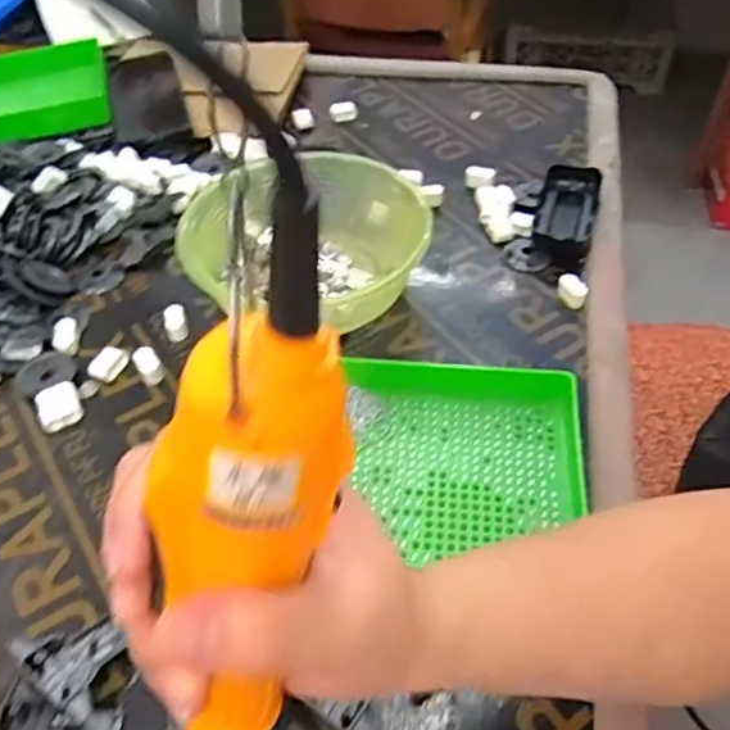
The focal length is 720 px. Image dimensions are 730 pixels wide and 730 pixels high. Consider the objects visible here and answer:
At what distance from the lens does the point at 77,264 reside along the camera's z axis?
0.632 meters

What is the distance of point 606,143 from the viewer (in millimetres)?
697

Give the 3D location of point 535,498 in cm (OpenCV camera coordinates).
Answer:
(10.7, 8.3, 44.3)

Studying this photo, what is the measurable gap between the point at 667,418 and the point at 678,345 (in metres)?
0.118

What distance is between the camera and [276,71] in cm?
77.6

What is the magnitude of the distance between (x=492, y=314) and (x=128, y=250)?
0.318 m

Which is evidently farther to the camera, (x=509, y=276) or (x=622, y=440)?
(x=509, y=276)

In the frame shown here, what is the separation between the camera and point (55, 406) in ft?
1.679

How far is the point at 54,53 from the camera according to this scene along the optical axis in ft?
2.678

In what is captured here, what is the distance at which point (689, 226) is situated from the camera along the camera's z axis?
1679 millimetres

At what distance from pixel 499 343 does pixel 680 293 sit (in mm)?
1373

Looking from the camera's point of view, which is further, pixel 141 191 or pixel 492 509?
pixel 141 191

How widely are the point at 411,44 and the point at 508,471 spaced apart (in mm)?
1269

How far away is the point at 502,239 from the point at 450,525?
0.962 ft

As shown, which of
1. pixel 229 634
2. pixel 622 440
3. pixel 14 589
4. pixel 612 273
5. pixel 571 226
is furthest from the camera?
pixel 571 226

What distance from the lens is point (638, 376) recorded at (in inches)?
34.20

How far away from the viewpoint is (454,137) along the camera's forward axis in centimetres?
73.5

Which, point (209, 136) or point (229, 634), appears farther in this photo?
point (209, 136)

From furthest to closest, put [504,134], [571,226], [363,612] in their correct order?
1. [504,134]
2. [571,226]
3. [363,612]

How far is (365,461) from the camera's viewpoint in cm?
46.3

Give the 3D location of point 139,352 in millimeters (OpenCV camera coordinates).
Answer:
(-170, -10, 545)

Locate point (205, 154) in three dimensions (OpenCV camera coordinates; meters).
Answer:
(-0.162, -0.215, 0.733)

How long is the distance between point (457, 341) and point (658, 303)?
1.367 meters
